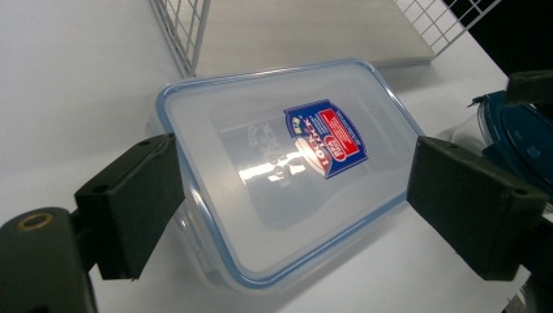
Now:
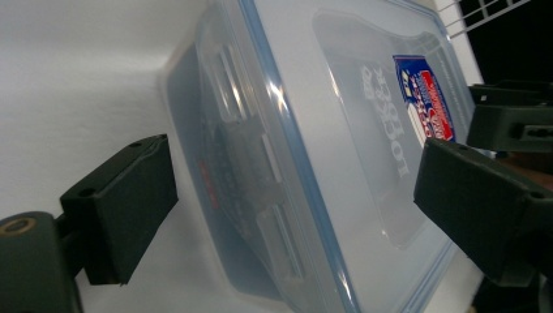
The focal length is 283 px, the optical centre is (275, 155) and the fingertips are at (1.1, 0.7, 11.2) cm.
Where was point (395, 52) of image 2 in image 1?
[288, 107]
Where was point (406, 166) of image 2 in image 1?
[289, 179]
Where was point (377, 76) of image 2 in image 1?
[263, 128]
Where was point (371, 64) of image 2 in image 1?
[258, 123]
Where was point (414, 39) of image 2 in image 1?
[318, 90]
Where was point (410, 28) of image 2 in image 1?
[315, 83]
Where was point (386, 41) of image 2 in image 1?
[280, 102]
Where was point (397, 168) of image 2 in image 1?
[280, 183]
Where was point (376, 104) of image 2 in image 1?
[260, 147]
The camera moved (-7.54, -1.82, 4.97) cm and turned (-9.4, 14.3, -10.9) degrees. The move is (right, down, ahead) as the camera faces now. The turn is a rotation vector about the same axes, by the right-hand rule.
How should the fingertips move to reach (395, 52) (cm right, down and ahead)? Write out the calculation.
Same point in image 1: (288, 107)
Lens distortion: small
Corrected for the turn = (288, 107) rotated by (9.4, -14.3, 10.9) degrees = (230, 53)
Disparity in x = 230 − 395 = -165 px
Pixels from centre = 230 − 275 = -45 px
Depth = (focal length × move right − pixels from centre × move ahead) / disparity = (283 × (-7.54) − (-45) × 4.97) / (-165) = (-2133.82 − (-223.65)) / (-165) = -1910.17 / (-165) = 11.6 cm
Right of the camera = (x − centre x) × depth / focal length = (395 − 275) × 11.6 / 283 = 4.9 cm
Down from the camera = (y − centre y) × depth / focal length = (52 − 155) × 11.6 / 283 = -4.2 cm
Offset = (right, down, depth) − fingertips = (4.9, -4.2, 11.6) − (1.1, 0.7, 11.2) = (3.8, -4.9, 0.4) cm
Between the fingers? no
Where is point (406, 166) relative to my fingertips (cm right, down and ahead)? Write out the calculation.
Same point in image 1: (289, 179)
Lens distortion: small
Corrected for the turn = (289, 179) rotated by (9.4, -14.3, 10.9) degrees = (217, 128)
Disparity in x = 217 − 406 = -189 px
Pixels from centre = 217 − 275 = -58 px
Depth = (focal length × move right − pixels from centre × move ahead) / disparity = (283 × (-7.54) − (-58) × 4.97) / (-189) = (-2133.82 − (-288.26)) / (-189) = -1845.56 / (-189) = 9.8 cm
Right of the camera = (x − centre x) × depth / focal length = (406 − 275) × 9.8 / 283 = 4.5 cm
Down from the camera = (y − centre y) × depth / focal length = (166 − 155) × 9.8 / 283 = 0.4 cm
Offset = (right, down, depth) − fingertips = (4.5, 0.4, 9.8) − (1.1, 0.7, 11.2) = (3.4, -0.3, -1.4) cm
Between the fingers? maybe
